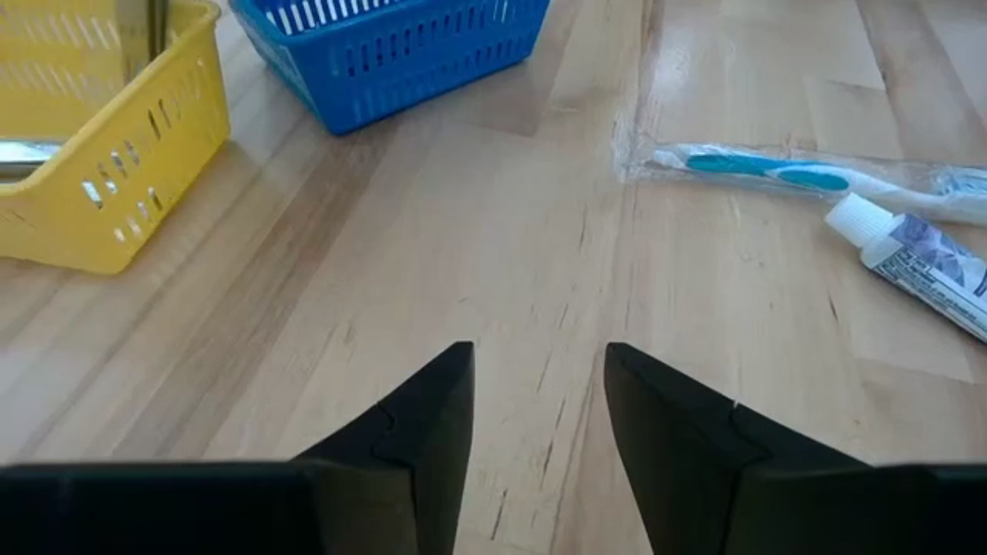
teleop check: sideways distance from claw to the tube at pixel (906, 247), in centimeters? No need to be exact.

15 right

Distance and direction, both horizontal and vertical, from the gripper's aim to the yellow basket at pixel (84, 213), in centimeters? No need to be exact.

15 left, 2 up

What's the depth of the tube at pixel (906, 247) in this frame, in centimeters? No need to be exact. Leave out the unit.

19

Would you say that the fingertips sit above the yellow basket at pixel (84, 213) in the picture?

no

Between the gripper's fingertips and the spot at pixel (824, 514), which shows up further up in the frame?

the gripper's fingertips

